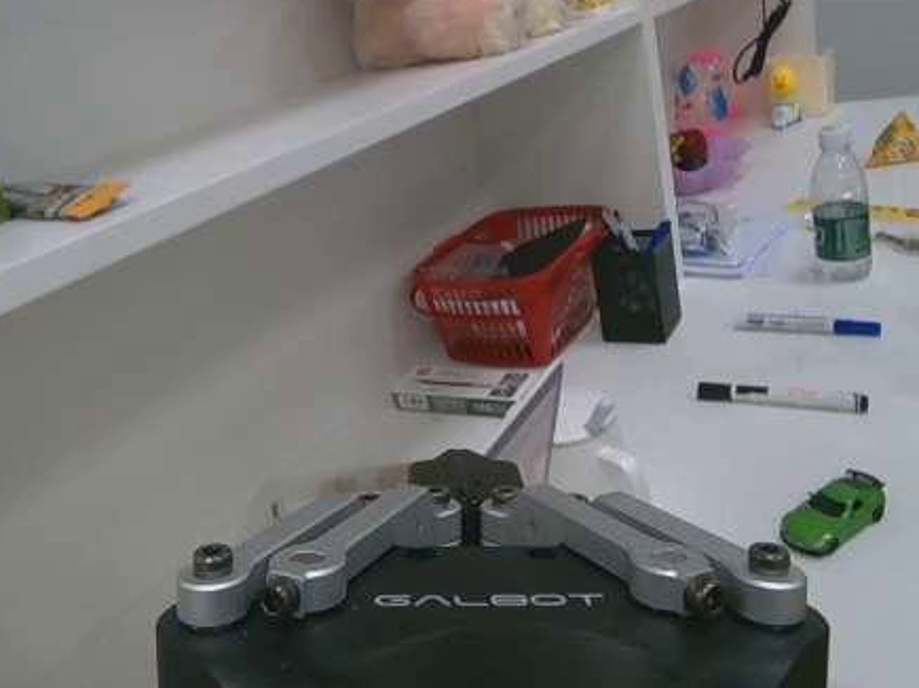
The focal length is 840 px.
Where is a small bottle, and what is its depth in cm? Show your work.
Position in the image: (841, 207)
Edge pixels: (835, 125), (845, 279)
Size in pixels = √((845 - 835)² + (279 - 125)²) = 154 px
Physical size ≈ 17.5 cm
Distance = focal length × physical size / size in pixels = 840 × 17.5 / 154 = 95.5 cm
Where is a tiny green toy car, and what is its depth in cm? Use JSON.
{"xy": [846, 505], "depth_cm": 57.5}
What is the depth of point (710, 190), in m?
1.379
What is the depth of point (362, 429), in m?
0.873
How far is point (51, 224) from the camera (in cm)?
41.5
